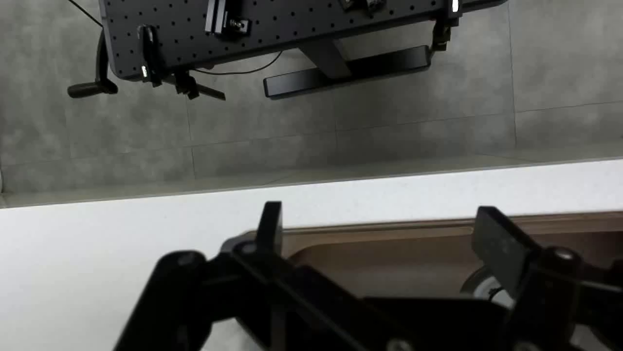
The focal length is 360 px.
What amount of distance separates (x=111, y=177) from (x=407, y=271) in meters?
1.420

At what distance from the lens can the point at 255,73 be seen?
4.573 feet

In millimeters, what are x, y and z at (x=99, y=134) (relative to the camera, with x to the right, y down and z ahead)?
(-940, -189, 1564)

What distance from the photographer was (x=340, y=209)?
459 mm

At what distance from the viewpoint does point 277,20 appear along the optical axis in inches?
26.56

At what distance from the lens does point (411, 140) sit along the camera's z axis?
129.6cm

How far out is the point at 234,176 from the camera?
4.768ft

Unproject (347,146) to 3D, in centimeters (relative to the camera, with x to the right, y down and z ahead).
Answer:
(12.6, -11.7, 134.8)

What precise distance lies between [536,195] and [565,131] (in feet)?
3.188

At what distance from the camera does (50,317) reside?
22.59 inches

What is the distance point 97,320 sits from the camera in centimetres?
55.5

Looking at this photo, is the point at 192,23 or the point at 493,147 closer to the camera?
the point at 192,23

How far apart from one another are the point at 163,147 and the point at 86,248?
1029 mm

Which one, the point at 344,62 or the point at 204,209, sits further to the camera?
the point at 344,62

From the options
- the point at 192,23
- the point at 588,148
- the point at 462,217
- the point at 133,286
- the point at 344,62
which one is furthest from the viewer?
the point at 588,148

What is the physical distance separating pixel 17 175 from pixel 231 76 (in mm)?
1159

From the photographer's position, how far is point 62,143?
1.608 m

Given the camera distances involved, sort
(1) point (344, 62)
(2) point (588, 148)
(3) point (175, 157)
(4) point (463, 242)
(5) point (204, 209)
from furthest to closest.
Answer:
(3) point (175, 157)
(2) point (588, 148)
(1) point (344, 62)
(4) point (463, 242)
(5) point (204, 209)

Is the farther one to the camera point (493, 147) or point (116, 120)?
point (116, 120)

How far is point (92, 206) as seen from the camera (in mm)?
537

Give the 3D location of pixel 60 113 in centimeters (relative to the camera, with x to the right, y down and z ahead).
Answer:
(-113.2, -28.4, 159.5)

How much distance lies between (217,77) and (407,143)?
78.6cm

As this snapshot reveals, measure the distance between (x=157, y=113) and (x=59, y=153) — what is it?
0.536 m
